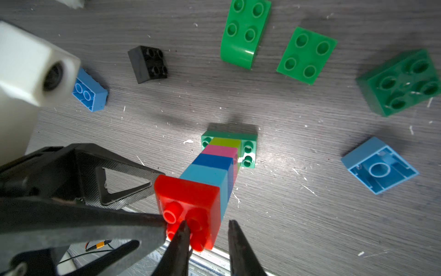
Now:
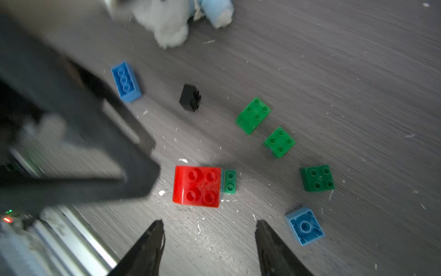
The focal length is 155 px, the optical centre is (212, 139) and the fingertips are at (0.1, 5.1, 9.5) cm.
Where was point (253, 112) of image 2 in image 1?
[239, 32]
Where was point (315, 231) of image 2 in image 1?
[399, 170]
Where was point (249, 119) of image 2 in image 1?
[238, 46]
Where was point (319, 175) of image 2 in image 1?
[403, 81]
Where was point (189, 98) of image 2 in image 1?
[143, 68]
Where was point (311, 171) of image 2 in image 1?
[382, 82]
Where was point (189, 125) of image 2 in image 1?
[171, 97]
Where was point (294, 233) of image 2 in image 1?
[359, 182]
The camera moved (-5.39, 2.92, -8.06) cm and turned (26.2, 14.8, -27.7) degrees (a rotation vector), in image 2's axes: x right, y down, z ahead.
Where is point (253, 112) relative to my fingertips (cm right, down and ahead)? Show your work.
Same point in image 1: (239, 32)
Lens distortion: small
Corrected for the turn = (239, 32) rotated by (-26.2, -14.8, 27.7) degrees = (221, 127)
Disparity in x = 221 - 253 = -32 px
Pixels from centre = 221 - 212 = 9 px
Depth = (focal length * move right - pixels from centre * move ahead) / disparity = (155 * (-5.39) - 9 * (-8.06)) / (-32) = (-835.45 - (-72.54)) / (-32) = -762.91 / (-32) = 23.8 cm
Right of the camera ~ 6.2 cm
Down from the camera ~ -3.8 cm
From the fingertips = (right, down, depth) - fingertips = (6.2, -3.8, 23.8) - (0.1, 5.1, 9.5) = (6.1, -8.9, 14.3) cm
If I closed now, would that point be between the fingertips? no
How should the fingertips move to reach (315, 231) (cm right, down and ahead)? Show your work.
Same point in image 1: (399, 170)
Lens distortion: small
Corrected for the turn = (399, 170) rotated by (-26.2, -14.8, 27.7) degrees = (314, 326)
Disparity in y = 326 - 231 = 95 px
Pixels from centre = 326 - 139 = 187 px
Depth = (focal length * move down - pixels from centre * move ahead) / disparity = (155 * 2.92 - 187 * (-8.06)) / 95 = (452.6 - (-1507.22)) / 95 = 1959.82 / 95 = 20.6 cm
Right of the camera ~ 13.7 cm
Down from the camera ~ 11.5 cm
From the fingertips = (right, down, depth) - fingertips = (13.7, 11.5, 20.6) - (0.1, 5.1, 9.5) = (13.6, 6.4, 11.1) cm
If I closed now, would that point be between the fingertips? no
